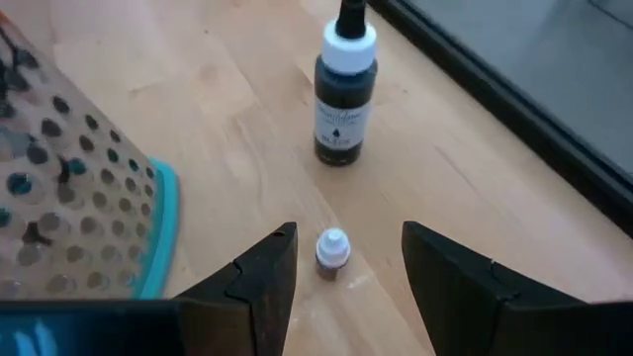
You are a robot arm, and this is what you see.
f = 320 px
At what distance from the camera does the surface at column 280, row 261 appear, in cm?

7.8

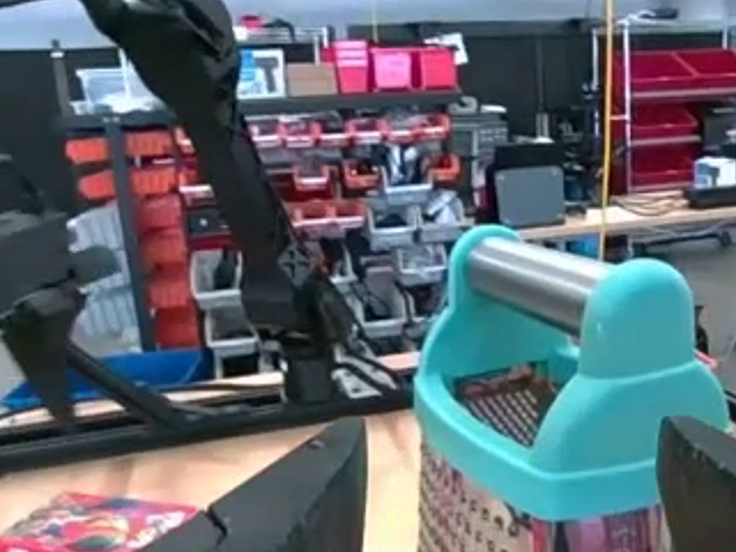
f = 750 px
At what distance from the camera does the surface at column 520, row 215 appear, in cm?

234.0

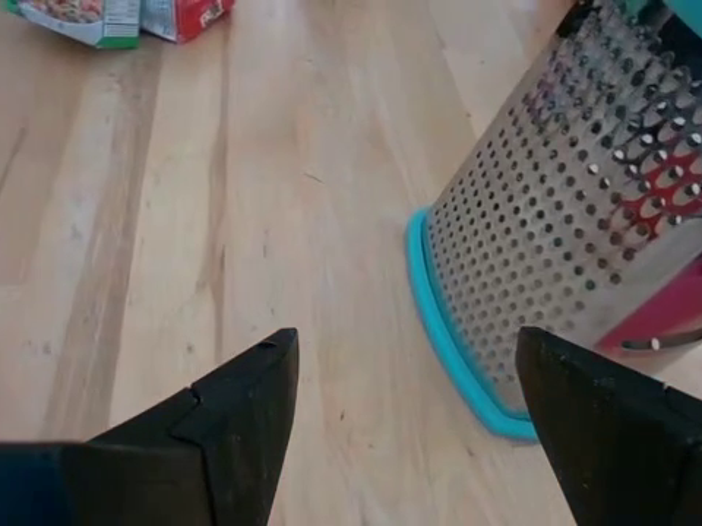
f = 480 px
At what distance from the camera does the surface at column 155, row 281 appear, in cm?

24.5

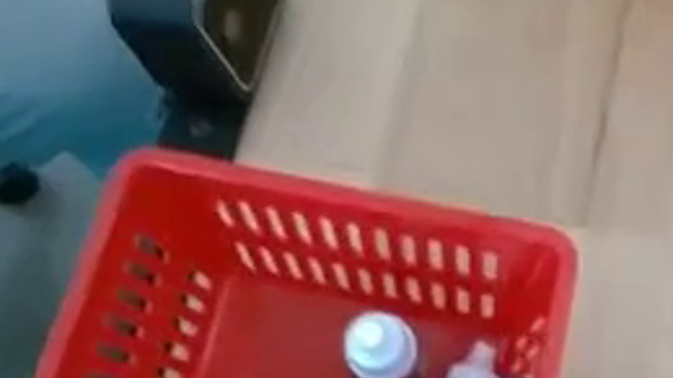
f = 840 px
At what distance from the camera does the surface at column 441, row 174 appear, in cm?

26.3

